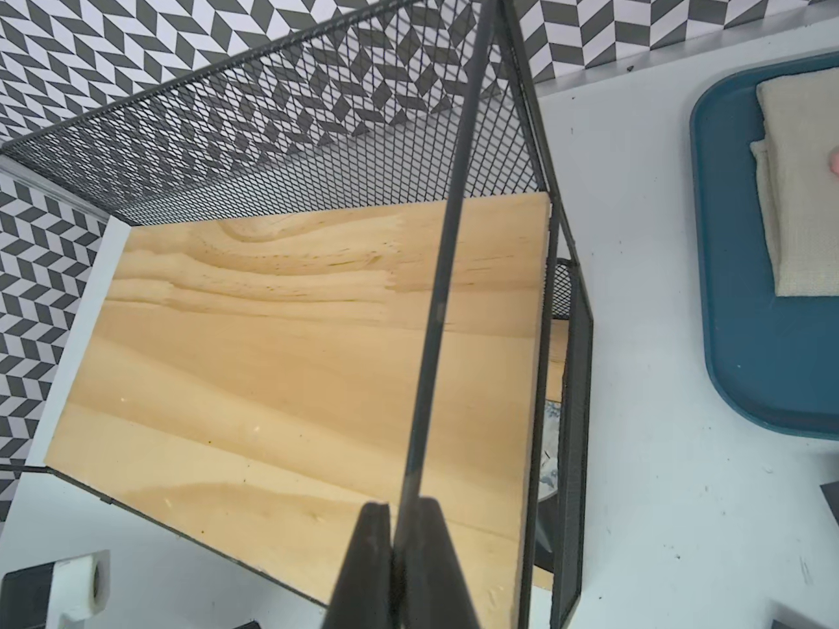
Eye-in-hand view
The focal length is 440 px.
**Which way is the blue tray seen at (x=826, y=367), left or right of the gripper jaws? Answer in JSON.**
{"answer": "right"}

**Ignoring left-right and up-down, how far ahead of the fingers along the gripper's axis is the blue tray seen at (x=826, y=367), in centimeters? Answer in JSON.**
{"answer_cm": 13.3}

